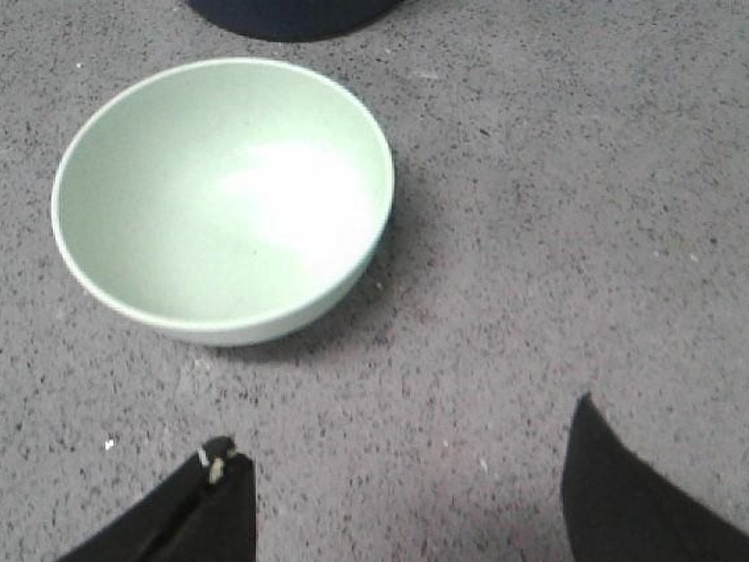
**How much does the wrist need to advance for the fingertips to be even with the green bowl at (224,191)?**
about 22.5 centimetres

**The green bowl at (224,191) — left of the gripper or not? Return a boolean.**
true

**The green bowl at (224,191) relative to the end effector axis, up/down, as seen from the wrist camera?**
0.8 centimetres up

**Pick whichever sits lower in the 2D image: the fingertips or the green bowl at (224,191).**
the fingertips

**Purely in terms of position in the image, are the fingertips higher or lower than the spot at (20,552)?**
higher

